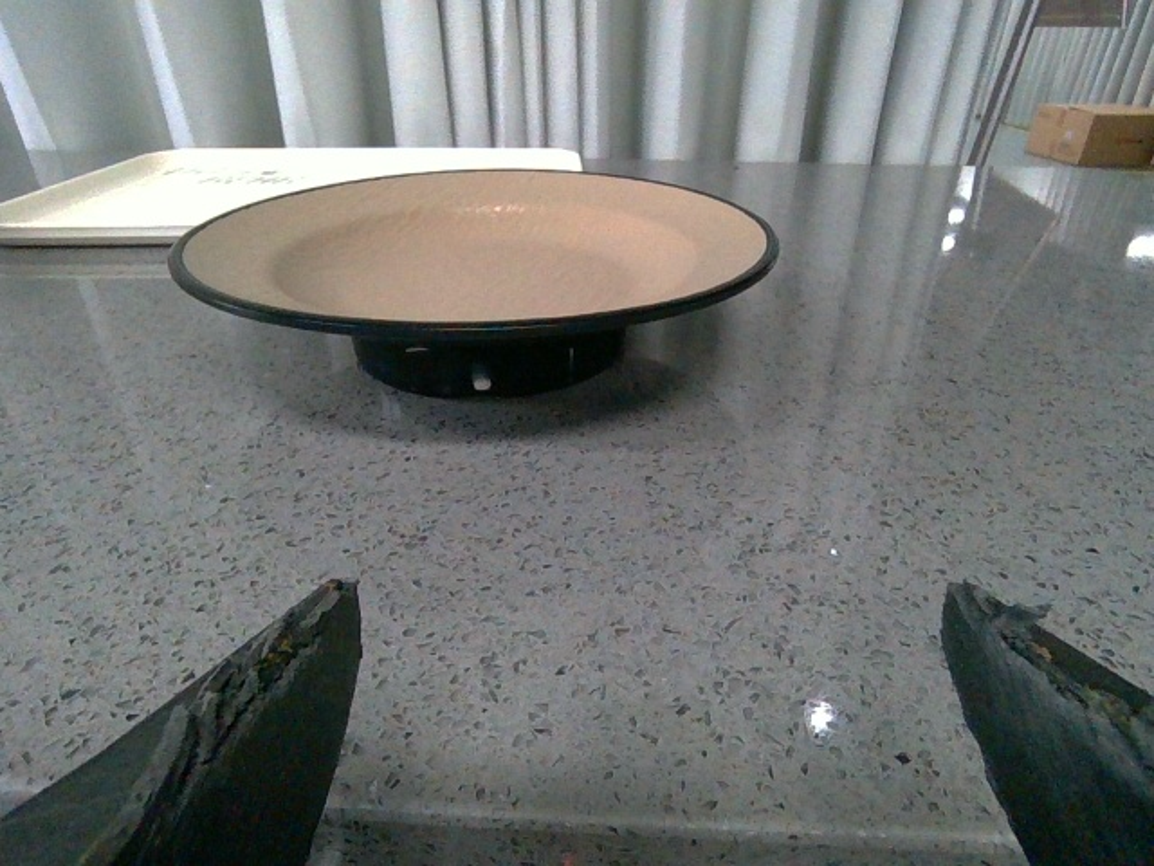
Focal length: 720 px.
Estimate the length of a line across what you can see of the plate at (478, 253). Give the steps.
Actual size ≈ 18.0 cm
Opposite edges: (191, 295), (766, 275)
Size in pixels = sqrt((766 - 191)^2 + (295 - 275)^2) = 575 px
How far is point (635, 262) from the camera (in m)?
0.319
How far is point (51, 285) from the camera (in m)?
0.368
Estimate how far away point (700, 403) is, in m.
0.259
